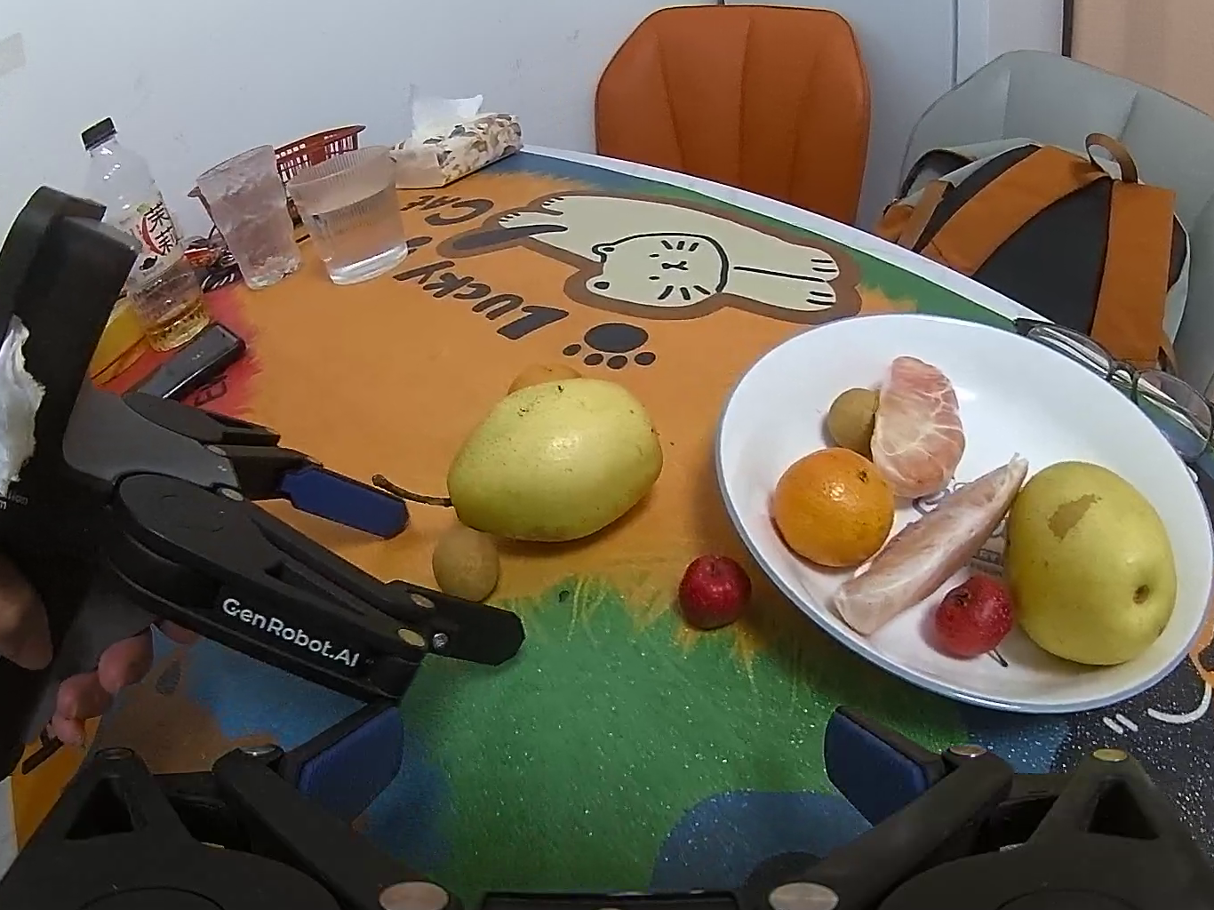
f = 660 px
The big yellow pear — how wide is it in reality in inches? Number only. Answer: 2.9
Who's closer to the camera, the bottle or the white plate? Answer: white plate
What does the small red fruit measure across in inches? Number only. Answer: 1.0
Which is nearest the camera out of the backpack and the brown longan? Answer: brown longan
